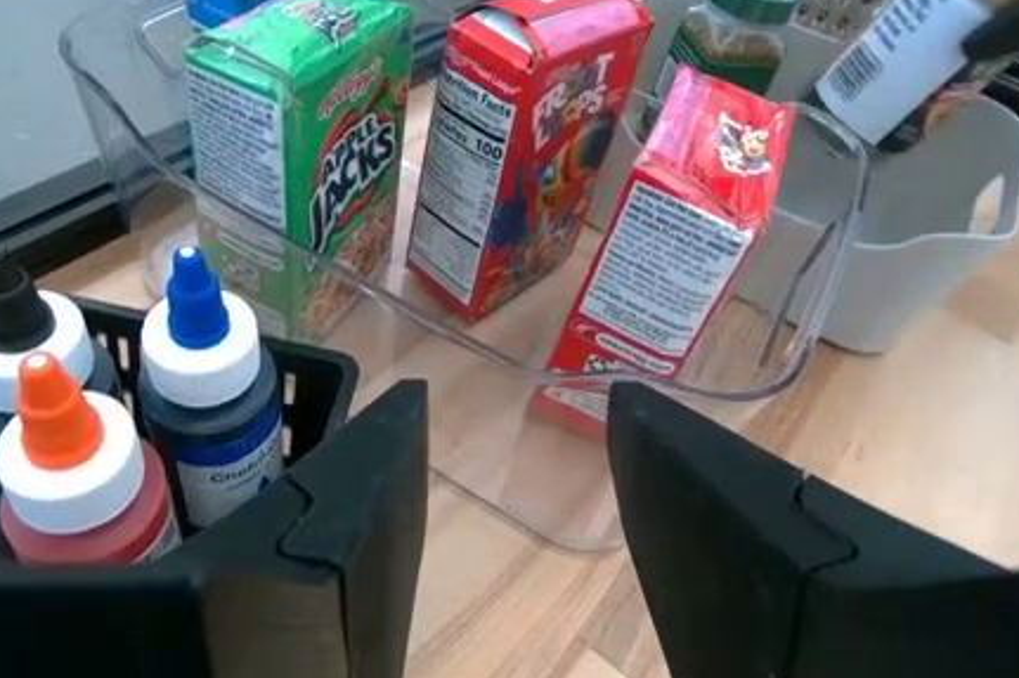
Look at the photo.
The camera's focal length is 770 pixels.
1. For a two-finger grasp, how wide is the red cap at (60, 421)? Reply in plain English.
The width of the red cap at (60, 421) is 1.2 cm.
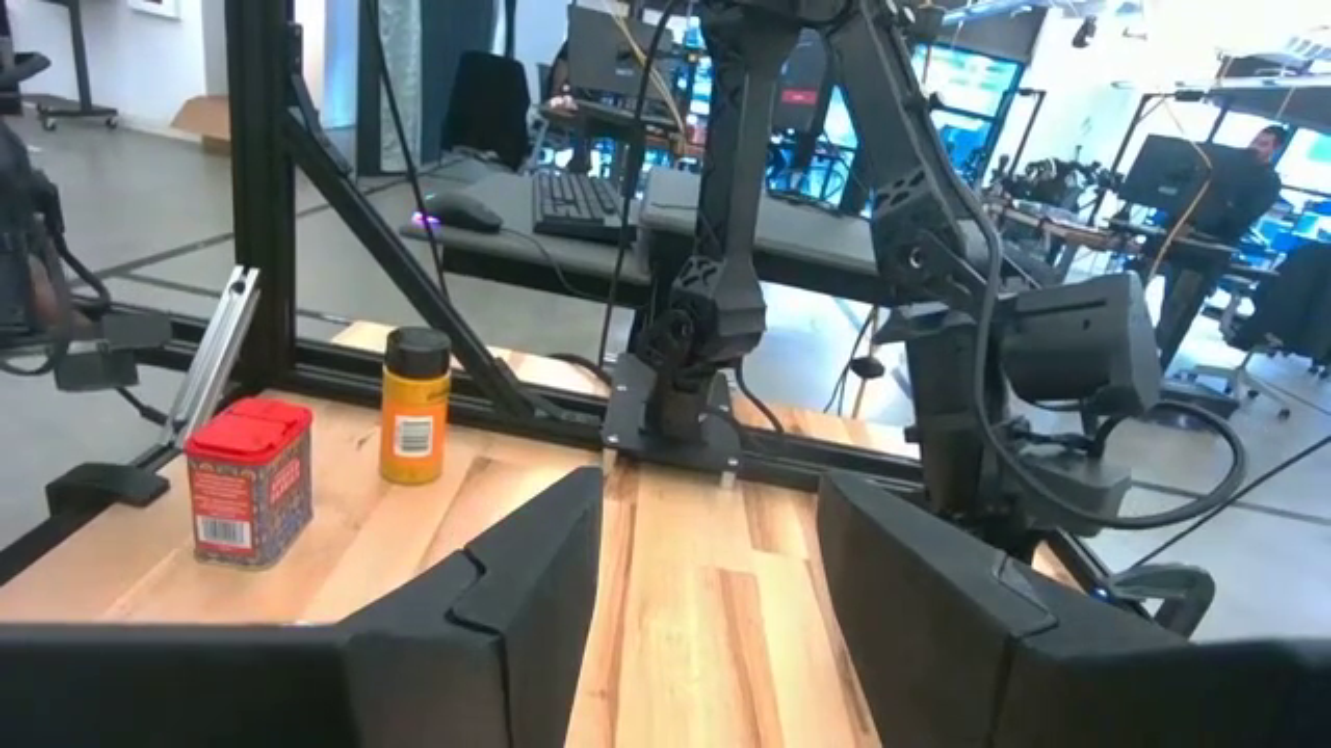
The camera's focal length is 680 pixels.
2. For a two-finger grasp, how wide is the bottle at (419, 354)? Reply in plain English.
The width of the bottle at (419, 354) is 4.3 cm.
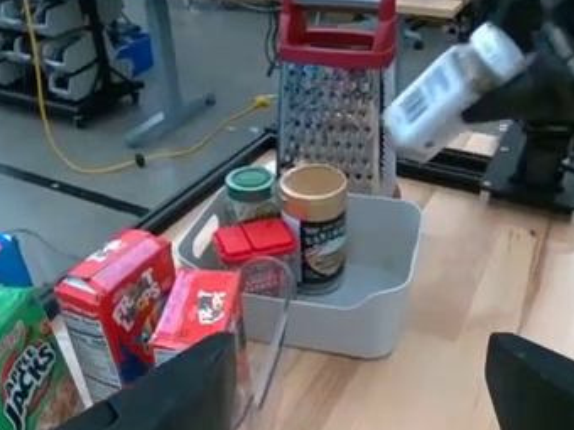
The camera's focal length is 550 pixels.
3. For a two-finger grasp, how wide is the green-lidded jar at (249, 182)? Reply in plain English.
The width of the green-lidded jar at (249, 182) is 4.2 cm.
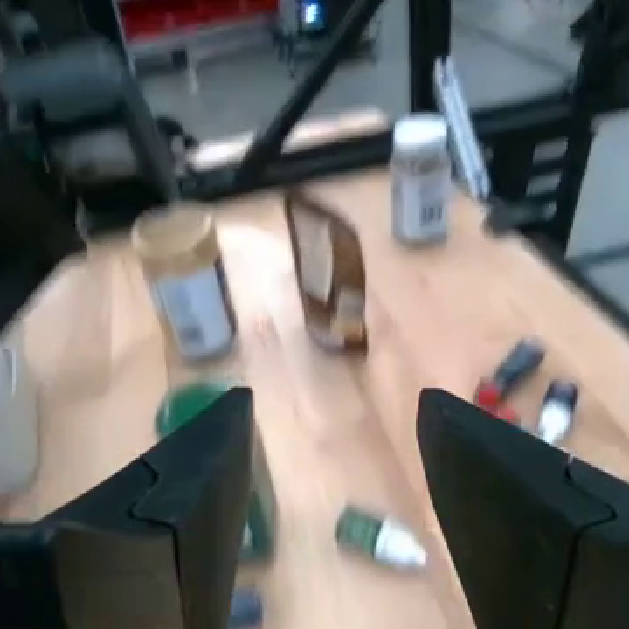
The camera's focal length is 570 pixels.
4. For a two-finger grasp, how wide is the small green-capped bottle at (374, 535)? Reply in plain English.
The width of the small green-capped bottle at (374, 535) is 2.2 cm.
